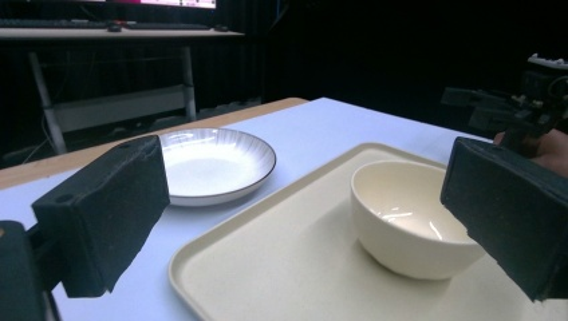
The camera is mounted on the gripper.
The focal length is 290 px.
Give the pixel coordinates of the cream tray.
(268, 266)
